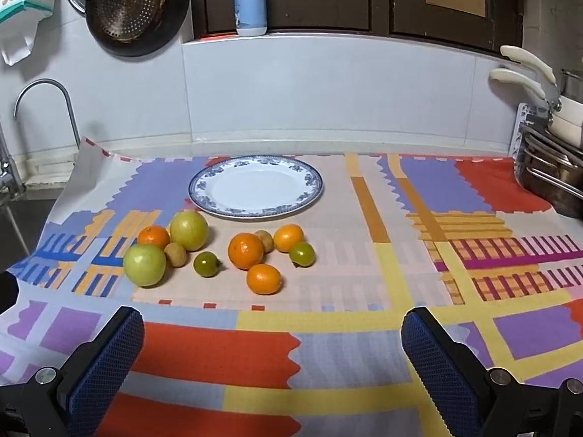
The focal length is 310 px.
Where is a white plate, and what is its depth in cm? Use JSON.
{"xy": [255, 191], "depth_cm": 51.0}
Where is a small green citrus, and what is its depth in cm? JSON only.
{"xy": [205, 263], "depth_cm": 33.8}
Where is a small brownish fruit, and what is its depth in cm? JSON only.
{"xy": [175, 253], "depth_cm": 35.4}
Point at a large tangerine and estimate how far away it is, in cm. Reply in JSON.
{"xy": [246, 251], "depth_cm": 34.0}
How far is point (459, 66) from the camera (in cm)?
49.8
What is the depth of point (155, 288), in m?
0.329
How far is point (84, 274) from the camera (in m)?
0.347
